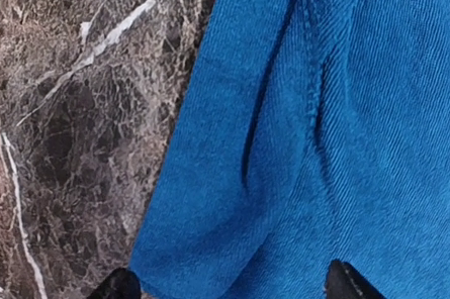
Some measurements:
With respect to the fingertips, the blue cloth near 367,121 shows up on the right side of the frame.
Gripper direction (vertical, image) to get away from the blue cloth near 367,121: down.
